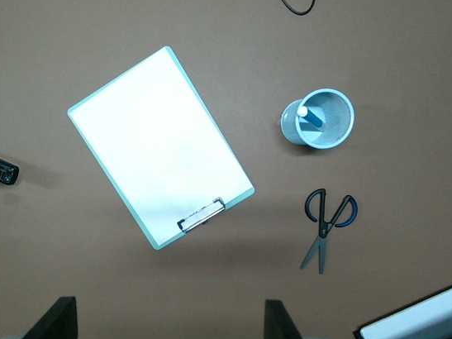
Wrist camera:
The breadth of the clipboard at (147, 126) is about 22 centimeters.
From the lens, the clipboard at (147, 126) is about 58 centimeters away.
